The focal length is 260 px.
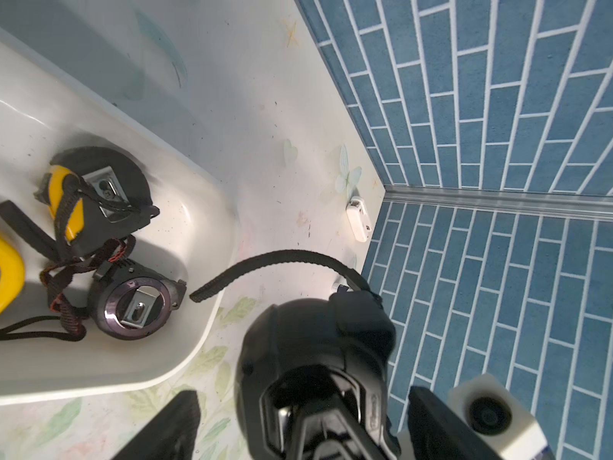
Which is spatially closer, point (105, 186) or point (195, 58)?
point (105, 186)

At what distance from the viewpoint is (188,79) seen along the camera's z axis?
0.25 metres

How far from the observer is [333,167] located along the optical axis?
490mm

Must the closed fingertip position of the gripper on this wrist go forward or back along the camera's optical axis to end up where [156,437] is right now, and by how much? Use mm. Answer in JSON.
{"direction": "back", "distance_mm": 26}

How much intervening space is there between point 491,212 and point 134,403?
75.3cm

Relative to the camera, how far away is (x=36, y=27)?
171 millimetres

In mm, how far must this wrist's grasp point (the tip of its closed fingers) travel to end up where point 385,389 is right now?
32

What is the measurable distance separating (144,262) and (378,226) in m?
0.62

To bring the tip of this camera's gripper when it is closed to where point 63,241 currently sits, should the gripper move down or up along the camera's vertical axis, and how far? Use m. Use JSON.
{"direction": "up", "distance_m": 0.049}

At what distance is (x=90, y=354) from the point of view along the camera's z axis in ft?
0.63

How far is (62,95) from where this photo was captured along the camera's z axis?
15.0 cm

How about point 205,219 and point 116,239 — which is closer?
point 116,239

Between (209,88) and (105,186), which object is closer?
(105,186)

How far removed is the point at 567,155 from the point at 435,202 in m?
0.26

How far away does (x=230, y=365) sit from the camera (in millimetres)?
350

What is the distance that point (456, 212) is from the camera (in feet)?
2.18

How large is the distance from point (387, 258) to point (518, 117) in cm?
38.6

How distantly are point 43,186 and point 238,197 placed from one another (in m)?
0.17

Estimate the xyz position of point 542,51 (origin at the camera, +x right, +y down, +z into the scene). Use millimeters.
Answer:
(291, -205, 336)

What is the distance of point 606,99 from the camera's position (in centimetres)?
36.2

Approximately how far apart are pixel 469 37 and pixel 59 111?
1.435ft

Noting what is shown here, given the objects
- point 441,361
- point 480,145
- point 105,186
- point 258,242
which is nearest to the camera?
point 105,186

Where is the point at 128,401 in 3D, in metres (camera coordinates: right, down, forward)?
(-0.179, 0.161, 0.245)

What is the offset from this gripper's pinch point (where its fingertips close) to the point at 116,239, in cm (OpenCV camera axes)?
(-14.8, -4.9, 10.8)

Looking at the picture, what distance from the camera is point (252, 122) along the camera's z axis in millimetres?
322

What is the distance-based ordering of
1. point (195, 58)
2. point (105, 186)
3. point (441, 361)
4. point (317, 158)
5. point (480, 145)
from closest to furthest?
point (105, 186)
point (195, 58)
point (317, 158)
point (480, 145)
point (441, 361)

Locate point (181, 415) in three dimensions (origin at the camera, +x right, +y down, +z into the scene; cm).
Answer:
(-3.8, 5.3, 7.5)
